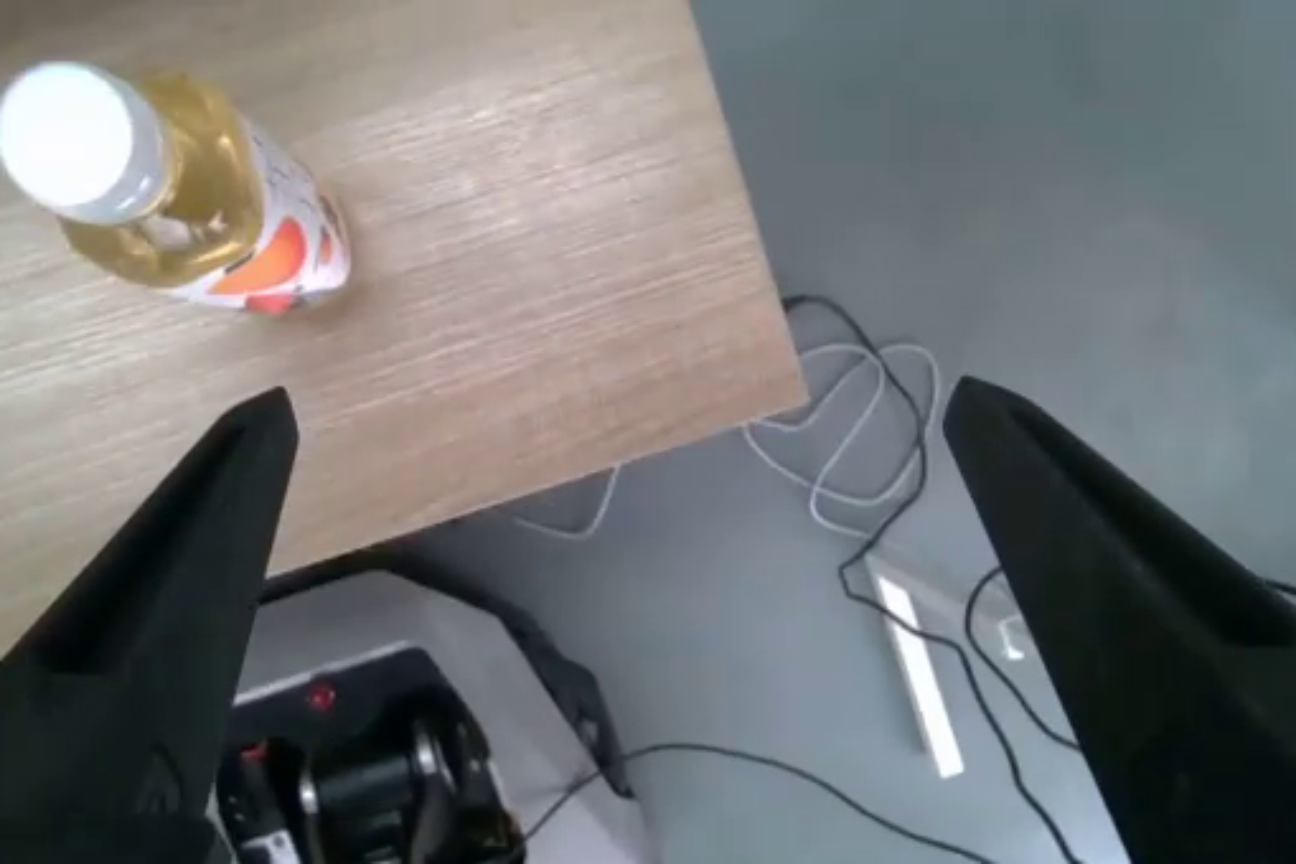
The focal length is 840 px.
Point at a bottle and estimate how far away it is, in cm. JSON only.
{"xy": [189, 207], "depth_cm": 24.9}
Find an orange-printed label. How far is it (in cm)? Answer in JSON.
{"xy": [296, 268], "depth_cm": 32.4}
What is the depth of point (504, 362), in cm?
40.3
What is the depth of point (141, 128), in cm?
21.9
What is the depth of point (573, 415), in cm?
40.5
